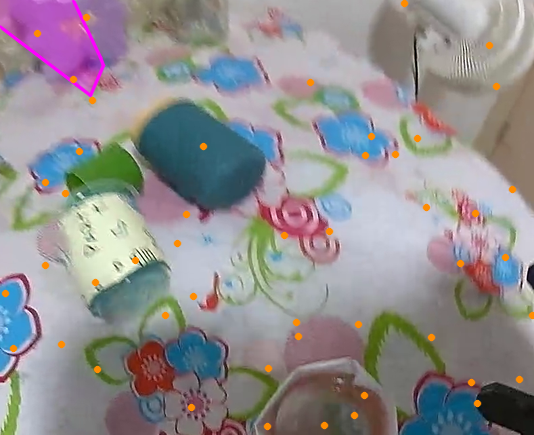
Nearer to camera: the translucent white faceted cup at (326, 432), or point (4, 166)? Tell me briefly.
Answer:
the translucent white faceted cup at (326, 432)
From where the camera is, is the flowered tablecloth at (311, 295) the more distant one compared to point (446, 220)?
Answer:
No.
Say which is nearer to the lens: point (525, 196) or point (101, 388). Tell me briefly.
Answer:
Point (101, 388), by the look of it.
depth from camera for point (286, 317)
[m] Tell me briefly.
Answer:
Maybe 0.285 m.
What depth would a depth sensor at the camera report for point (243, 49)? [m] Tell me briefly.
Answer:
0.537 m, roughly.
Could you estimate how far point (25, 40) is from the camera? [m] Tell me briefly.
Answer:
It's roughly 0.465 m from the lens.
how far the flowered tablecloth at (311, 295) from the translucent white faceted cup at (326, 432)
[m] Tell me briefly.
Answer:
Close to 0.129 m.
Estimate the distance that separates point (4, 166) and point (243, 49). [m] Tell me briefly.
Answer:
They're about 0.331 m apart.
